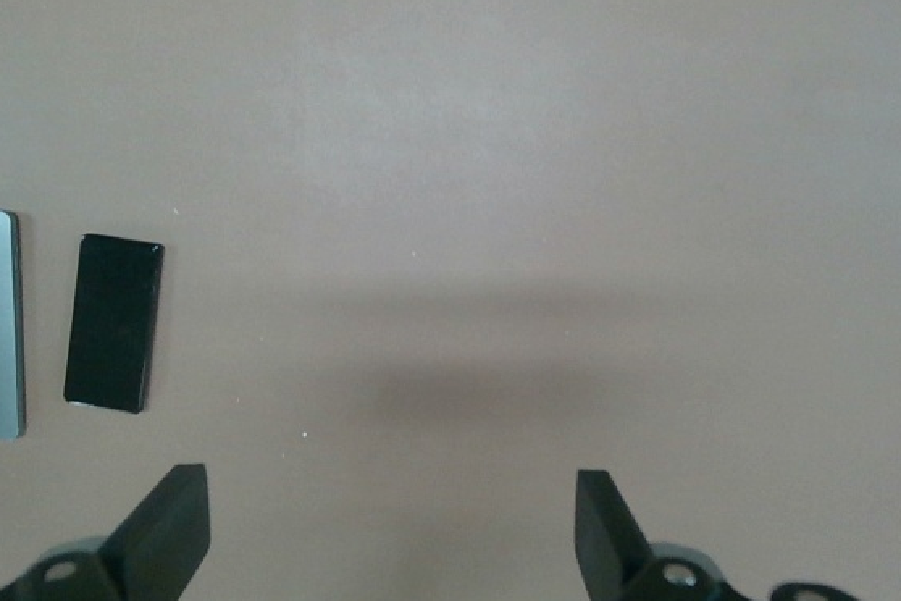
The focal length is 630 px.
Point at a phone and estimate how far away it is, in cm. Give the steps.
Pixel: (118, 270)
Endpoints: (103, 405), (123, 239)
Size in the image = sqrt((123 - 103)^2 + (405 - 239)^2) = 167 px
True size ≈ 15.4 cm
Depth = focal length * true size / size in the image = 630 * 15.4 / 167 = 58.1 cm
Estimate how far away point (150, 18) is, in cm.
54.0
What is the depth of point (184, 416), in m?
0.579
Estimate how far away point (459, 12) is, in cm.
53.6
